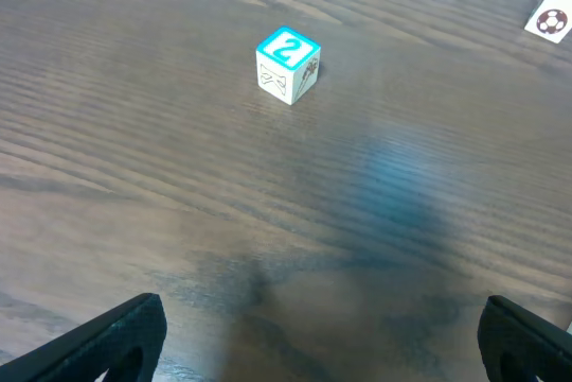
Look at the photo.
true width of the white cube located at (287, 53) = 4.3 cm
